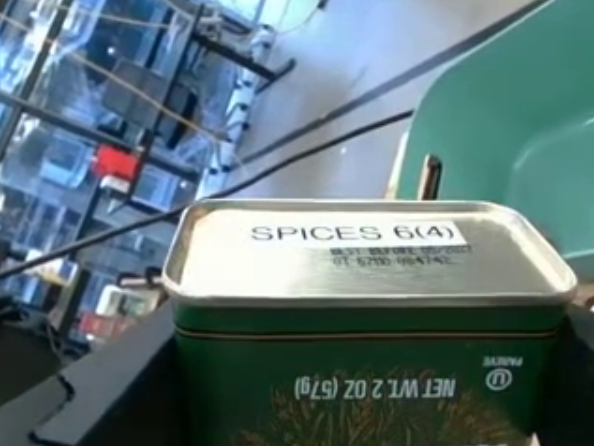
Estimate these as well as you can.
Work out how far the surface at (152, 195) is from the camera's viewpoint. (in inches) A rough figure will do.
About 167 inches.
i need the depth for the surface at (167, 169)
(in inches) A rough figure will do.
About 169 inches.
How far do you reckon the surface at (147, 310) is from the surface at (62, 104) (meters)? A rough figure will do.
About 2.84 meters.
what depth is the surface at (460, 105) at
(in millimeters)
About 552 millimeters.
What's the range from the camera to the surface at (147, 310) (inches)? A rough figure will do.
About 64 inches.
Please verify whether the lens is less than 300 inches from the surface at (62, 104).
Yes.
